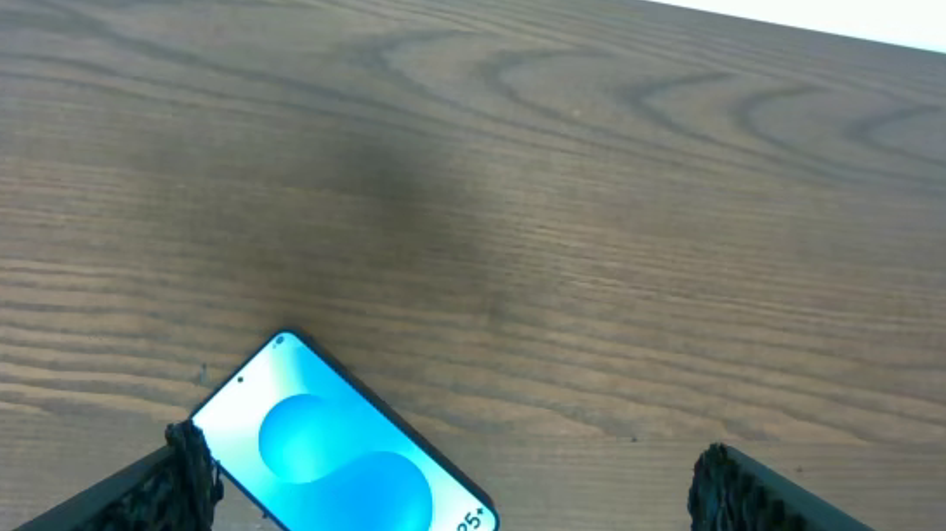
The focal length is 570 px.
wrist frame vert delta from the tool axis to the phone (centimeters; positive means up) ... -15
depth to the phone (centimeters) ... 29
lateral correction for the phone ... left
